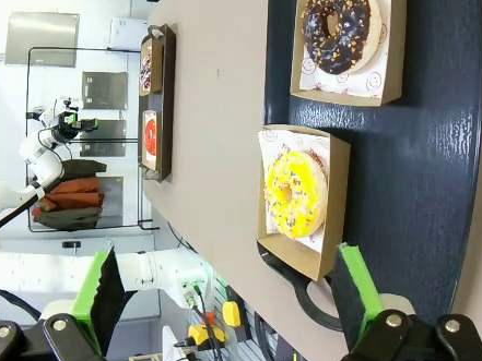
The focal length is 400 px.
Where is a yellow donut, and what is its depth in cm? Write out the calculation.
Pixel: (297, 187)
Edges: (296, 152), (296, 237)
Apparent size = 237 − 152 = 85 px
True size ≈ 8.9 cm
Depth = focal length × true size / apparent size = 400 × 8.9 / 85 = 41.9 cm
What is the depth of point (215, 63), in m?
0.690
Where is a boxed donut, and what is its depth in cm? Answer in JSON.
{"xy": [351, 1], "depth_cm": 31.6}
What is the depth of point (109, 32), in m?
4.336
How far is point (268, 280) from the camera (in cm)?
53.0
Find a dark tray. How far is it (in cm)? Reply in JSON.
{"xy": [414, 144], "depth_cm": 29.8}
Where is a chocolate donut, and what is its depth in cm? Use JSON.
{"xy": [341, 48], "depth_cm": 33.4}
